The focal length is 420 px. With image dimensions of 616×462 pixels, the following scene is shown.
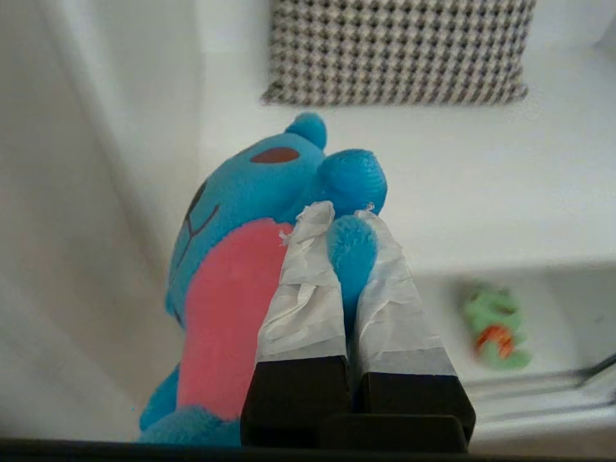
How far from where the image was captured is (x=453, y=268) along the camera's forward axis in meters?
0.49

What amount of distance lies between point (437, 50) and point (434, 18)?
46 mm

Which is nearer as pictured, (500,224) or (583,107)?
(500,224)

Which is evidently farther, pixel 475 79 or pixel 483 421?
pixel 483 421

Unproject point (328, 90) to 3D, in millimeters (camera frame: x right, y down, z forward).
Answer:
(32, -222, 661)

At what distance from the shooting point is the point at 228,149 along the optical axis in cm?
59.4

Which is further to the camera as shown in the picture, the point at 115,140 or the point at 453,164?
the point at 453,164

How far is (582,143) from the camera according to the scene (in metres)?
0.65

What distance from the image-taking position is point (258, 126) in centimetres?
63.4

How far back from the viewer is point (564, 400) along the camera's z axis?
2.799ft

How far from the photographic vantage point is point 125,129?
1.010 feet

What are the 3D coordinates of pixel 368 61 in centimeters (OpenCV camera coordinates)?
(9.0, -25.3, 62.9)

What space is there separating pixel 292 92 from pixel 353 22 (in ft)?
0.45

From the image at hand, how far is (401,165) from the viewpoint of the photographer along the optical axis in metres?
0.59

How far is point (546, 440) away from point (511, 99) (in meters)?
0.69

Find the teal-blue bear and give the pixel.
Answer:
(247, 256)

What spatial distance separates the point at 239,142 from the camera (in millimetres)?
604

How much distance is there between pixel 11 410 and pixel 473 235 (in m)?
0.51
